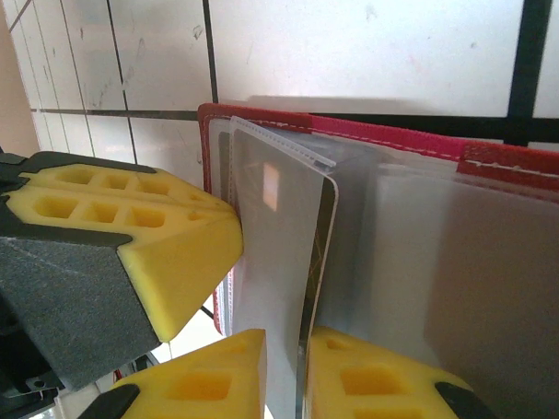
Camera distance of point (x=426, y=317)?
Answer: Approximately 75 mm.
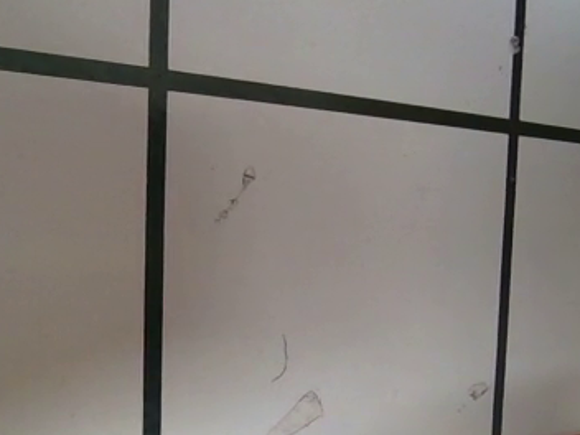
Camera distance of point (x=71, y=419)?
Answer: Approximately 117 mm.
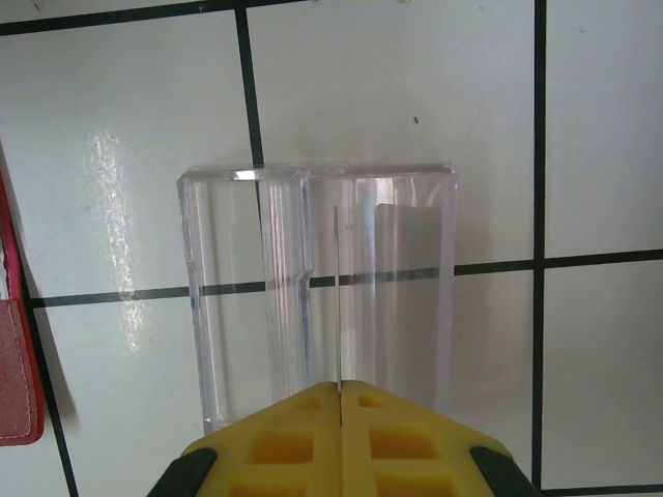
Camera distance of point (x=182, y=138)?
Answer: Approximately 148 mm.
